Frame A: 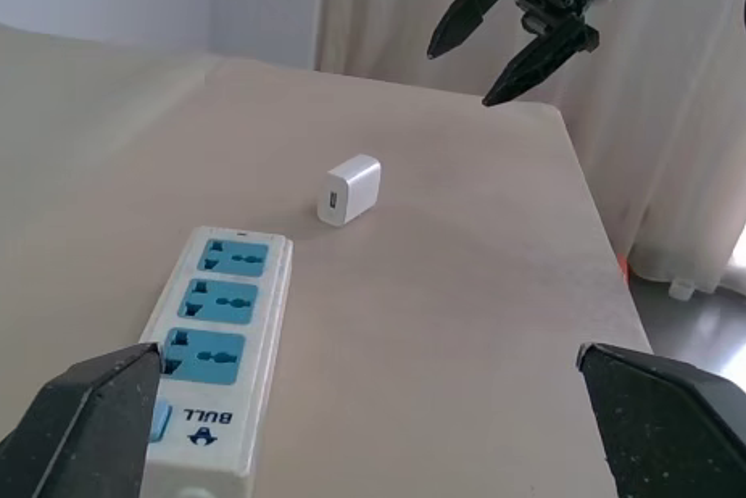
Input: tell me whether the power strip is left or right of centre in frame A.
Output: left
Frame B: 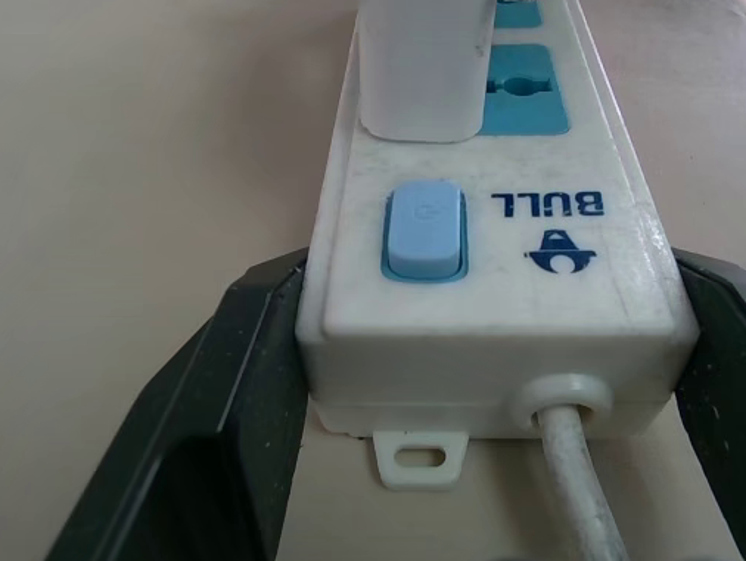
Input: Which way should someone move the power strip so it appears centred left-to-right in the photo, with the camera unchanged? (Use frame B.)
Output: left
